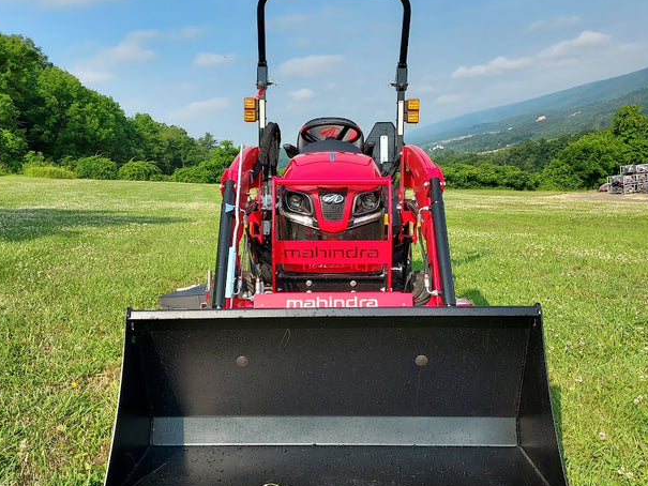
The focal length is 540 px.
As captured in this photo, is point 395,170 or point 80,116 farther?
point 80,116

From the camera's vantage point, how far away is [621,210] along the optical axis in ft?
72.5

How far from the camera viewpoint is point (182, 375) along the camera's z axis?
268cm

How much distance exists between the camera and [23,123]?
5225cm

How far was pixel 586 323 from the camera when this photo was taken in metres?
4.86

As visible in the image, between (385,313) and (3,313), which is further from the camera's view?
(3,313)

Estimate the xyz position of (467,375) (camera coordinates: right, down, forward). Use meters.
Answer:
(0.70, 0.65, 2.69)

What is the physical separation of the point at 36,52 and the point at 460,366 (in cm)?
8066

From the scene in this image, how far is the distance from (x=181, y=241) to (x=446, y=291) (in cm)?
759

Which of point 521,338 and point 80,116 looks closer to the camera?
point 521,338

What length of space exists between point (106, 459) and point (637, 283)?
631cm

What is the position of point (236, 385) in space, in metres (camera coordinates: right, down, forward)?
(-0.44, 0.71, 2.69)

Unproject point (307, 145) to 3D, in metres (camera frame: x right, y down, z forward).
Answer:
(-0.15, -0.88, 4.87)

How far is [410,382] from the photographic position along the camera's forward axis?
2696 millimetres

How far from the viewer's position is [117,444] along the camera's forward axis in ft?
7.48

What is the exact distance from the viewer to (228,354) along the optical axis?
8.81 feet

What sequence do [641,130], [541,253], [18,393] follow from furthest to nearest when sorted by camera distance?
[641,130] → [541,253] → [18,393]

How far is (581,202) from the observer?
2900 centimetres

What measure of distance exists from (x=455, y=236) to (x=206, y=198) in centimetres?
1829

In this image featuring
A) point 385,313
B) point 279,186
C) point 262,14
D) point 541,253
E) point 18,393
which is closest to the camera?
point 385,313

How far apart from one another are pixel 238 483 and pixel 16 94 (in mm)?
55725

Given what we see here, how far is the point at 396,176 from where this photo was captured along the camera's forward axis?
4.66 meters

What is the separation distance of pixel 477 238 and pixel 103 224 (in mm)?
8189
